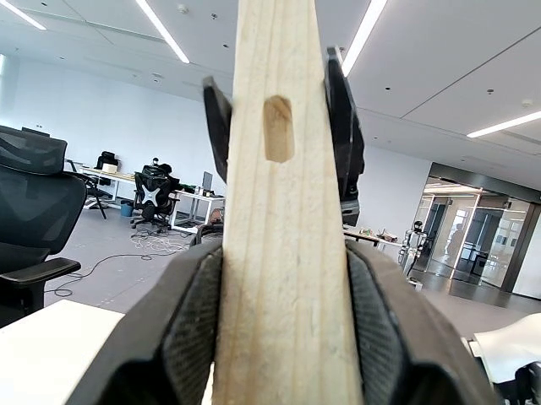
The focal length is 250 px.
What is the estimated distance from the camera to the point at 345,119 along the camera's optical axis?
102 millimetres

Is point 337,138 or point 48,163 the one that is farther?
point 48,163

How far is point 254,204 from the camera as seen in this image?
0.087 metres

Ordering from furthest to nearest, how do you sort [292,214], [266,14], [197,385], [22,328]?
[22,328]
[266,14]
[292,214]
[197,385]

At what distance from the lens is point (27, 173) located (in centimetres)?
103.5

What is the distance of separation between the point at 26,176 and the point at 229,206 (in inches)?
55.04

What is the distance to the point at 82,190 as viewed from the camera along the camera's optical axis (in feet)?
3.704

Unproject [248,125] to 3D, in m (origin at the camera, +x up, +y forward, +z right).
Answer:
(0.038, 0.099, -0.012)

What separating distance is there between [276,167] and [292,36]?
67mm

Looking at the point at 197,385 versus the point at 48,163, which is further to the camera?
the point at 48,163

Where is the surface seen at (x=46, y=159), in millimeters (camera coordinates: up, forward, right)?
(267, 1059, -969)

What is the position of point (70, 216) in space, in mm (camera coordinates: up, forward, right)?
(30, 1106, -902)

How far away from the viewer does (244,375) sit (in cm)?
7.1

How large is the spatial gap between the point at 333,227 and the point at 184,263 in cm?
4.7

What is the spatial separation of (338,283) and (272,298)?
0.020m

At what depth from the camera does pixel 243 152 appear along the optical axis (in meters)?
0.095

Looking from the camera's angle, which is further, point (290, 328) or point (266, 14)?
point (266, 14)

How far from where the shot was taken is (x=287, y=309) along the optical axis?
7.5 cm

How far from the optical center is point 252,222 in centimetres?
8.5

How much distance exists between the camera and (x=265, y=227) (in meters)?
0.084

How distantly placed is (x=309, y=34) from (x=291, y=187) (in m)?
0.076

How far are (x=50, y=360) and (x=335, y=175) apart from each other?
0.610m

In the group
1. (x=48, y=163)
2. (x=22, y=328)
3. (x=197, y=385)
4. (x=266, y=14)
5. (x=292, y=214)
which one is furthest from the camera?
(x=48, y=163)
